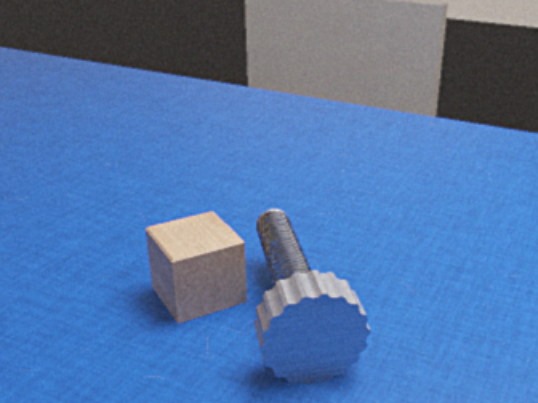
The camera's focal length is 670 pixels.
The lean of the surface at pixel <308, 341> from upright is 0 degrees.
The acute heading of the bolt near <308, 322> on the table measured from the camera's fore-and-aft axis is 9 degrees.
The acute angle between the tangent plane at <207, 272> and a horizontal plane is 90 degrees.
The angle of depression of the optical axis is 26 degrees.
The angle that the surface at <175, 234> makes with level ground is 0 degrees.
